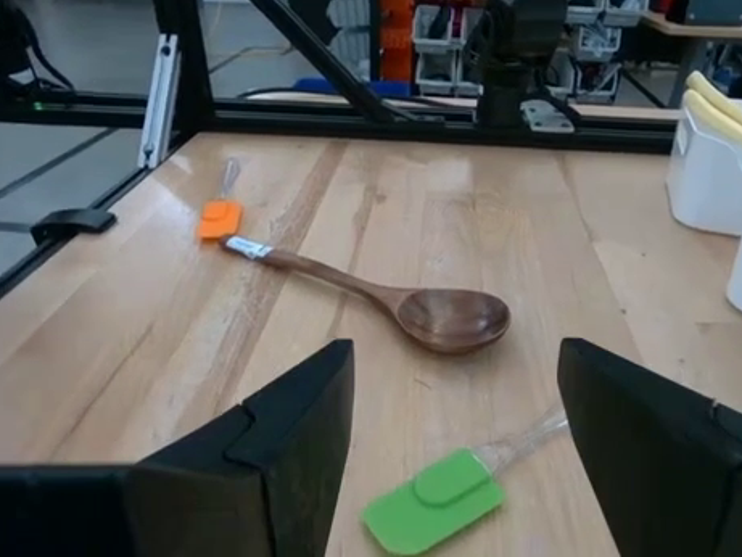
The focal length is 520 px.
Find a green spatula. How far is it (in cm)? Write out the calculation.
Location: (454, 493)
Edges: (454, 451), (490, 510)
Apparent span = sqrt((490 - 454)**2 + (510 - 451)**2) = 69 px
True span ~ 3.0 cm
Depth = focal length * true span / apparent span = 520 * 3.0 / 69 = 22.6 cm
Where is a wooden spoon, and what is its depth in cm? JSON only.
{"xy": [454, 321], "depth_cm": 31.4}
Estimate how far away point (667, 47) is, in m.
2.026
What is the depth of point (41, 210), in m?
2.050
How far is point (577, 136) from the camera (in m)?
0.591
